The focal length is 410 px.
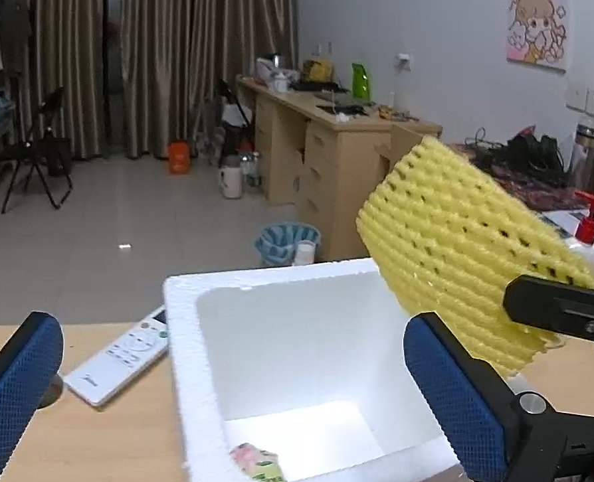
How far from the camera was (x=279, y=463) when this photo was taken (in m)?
0.300

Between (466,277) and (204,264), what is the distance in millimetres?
1870

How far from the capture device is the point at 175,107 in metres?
3.236

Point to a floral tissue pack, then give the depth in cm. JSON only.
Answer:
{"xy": [258, 461], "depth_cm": 29.2}

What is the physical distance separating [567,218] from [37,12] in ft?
11.881

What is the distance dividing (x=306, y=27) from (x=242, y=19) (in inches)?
22.20

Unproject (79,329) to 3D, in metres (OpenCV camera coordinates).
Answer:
(-0.244, 0.108, 0.415)

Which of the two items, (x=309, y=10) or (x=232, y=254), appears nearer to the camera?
(x=232, y=254)

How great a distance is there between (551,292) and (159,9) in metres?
3.453

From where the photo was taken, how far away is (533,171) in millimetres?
1138

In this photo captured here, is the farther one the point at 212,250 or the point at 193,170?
the point at 193,170

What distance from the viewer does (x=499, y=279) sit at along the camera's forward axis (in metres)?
0.152

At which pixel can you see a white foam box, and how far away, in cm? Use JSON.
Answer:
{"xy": [202, 371], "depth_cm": 18.8}

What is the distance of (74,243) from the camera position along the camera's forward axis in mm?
1964

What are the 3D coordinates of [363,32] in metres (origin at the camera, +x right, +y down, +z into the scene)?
(0.452, -1.275, 2.302)

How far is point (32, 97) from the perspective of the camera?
272.4 centimetres

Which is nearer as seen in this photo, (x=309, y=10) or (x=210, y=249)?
(x=210, y=249)

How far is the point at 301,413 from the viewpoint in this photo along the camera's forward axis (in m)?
0.337

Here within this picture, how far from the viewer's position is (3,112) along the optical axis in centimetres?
242.6

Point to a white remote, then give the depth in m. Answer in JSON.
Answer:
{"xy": [123, 354], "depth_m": 0.368}
